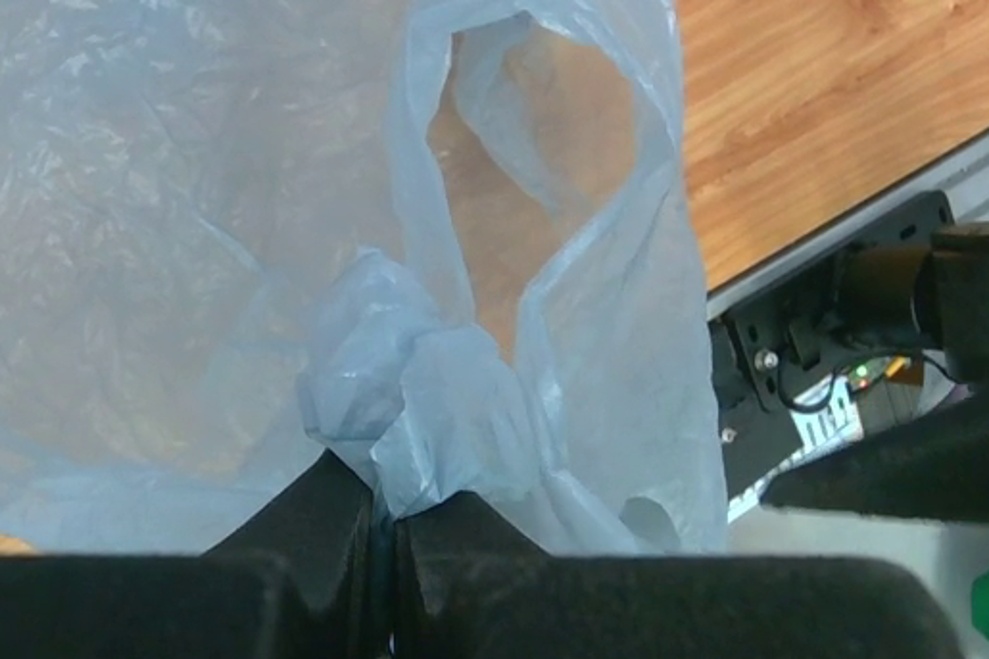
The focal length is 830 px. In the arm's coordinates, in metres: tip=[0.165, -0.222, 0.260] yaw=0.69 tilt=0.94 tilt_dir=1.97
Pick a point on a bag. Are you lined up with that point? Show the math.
Bag: pixel (194, 177)
Where the gripper would land, going straight down: (210, 349)
Offset right in the image ≈ -0.005 m
Offset up in the image ≈ 0.071 m
Image right, in the arm's axes = (cos(yaw), sin(yaw)) = (cos(0.69), sin(0.69)) = (0.771, 0.637)
Image up, in the arm's axes = (-sin(yaw), cos(yaw)) = (-0.637, 0.771)
Move = offset right × image right + offset up × image up = -0.005 × (0.771, 0.637) + 0.071 × (-0.637, 0.771) = (-0.049, 0.052) m
Target = tip + move = (0.165, -0.222) + (-0.049, 0.052) = (0.116, -0.170) m
Length of the move = √((-0.049)² + 0.052²) = 0.071 m
Lined up (within 0.02 m)? 0.071 ≥ 0.02, so no
